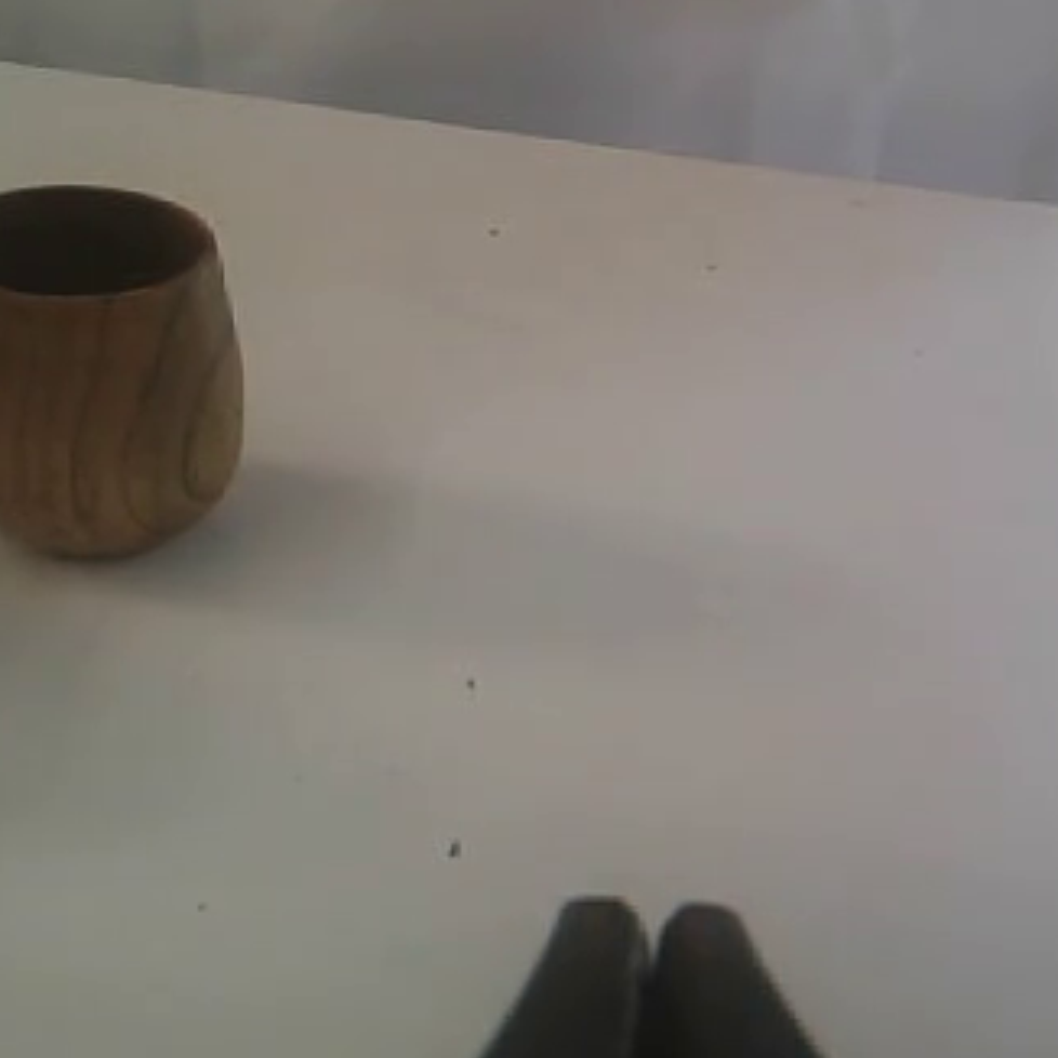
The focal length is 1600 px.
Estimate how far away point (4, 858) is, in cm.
33.8
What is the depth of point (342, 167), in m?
0.666
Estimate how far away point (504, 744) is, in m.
0.386
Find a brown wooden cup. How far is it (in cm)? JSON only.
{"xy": [82, 368], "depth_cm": 37.4}
